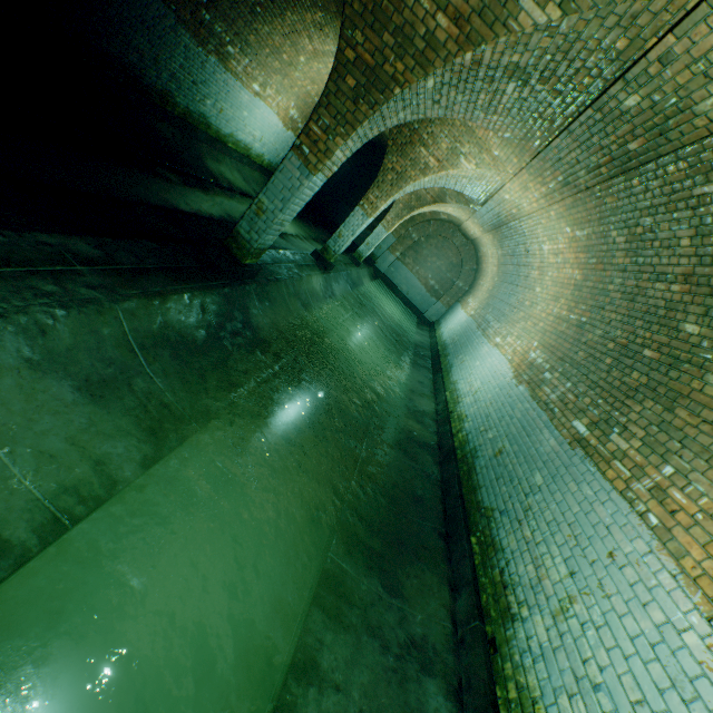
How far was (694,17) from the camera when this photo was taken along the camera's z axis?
89.1 inches

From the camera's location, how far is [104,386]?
9.05ft

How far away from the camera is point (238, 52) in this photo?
28.5 feet

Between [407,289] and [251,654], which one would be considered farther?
[407,289]

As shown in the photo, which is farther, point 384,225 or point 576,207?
point 384,225

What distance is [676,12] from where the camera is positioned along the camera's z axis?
2434mm

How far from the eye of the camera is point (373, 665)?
9.12 feet

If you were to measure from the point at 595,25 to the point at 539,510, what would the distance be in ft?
14.5

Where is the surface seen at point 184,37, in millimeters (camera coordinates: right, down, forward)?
(-3583, -6645, 7422)

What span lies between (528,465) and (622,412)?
122cm

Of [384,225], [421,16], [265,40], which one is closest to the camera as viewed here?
[421,16]

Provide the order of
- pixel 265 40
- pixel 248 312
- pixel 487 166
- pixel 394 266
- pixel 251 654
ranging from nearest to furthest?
1. pixel 251 654
2. pixel 248 312
3. pixel 487 166
4. pixel 265 40
5. pixel 394 266

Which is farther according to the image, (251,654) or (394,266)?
(394,266)

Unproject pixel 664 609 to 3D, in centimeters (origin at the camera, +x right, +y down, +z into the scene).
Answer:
(204, 168, 236)

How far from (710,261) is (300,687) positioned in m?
4.92

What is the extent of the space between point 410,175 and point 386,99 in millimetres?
4904

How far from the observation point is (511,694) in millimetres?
2686

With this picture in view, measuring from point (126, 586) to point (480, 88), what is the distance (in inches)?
228

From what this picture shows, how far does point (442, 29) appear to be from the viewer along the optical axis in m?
3.52

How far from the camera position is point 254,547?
2.97m

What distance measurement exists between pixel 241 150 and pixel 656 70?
38.9 ft

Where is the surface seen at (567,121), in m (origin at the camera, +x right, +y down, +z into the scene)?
(2.56, -2.84, 4.32)

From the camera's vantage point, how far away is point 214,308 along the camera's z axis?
443 cm
